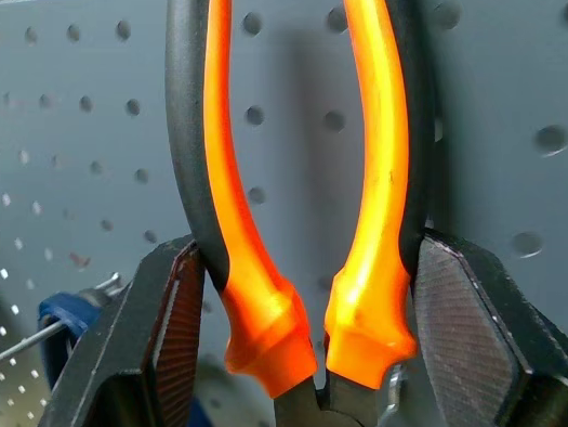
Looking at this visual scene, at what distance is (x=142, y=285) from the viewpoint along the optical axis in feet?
0.231

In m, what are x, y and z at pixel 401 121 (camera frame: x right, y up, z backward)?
(0.022, 0.017, -0.081)

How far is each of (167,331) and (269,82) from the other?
7.7 centimetres

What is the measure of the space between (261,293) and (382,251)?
0.025m

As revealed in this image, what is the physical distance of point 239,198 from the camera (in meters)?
0.082

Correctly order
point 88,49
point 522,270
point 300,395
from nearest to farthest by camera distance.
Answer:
point 300,395 → point 522,270 → point 88,49

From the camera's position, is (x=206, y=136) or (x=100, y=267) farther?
(x=100, y=267)

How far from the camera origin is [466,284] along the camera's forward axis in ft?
0.237

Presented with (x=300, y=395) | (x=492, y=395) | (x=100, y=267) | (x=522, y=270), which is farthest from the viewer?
(x=100, y=267)

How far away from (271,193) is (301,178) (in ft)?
0.037

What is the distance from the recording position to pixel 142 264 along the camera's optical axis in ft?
0.248

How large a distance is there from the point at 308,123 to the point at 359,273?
5.0cm

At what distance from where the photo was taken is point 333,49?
106 millimetres

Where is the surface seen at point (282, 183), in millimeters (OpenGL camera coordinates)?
(-1, 9, -126)

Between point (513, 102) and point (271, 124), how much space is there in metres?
0.060

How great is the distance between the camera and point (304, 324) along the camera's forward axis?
86 mm

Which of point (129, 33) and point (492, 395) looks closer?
point (492, 395)

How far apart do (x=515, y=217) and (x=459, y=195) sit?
0.014 metres

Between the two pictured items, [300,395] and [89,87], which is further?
[89,87]

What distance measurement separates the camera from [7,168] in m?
0.179

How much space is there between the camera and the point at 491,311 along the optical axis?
0.220 ft

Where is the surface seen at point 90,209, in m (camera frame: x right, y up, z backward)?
(-0.077, 0.002, -0.164)

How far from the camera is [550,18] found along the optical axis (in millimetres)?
88
